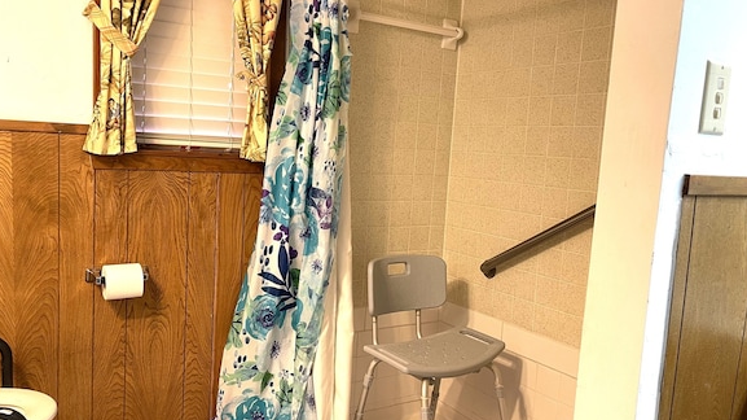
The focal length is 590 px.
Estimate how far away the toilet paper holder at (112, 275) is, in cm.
198.2
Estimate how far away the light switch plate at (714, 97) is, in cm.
102.3
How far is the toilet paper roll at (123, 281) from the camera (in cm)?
195.9
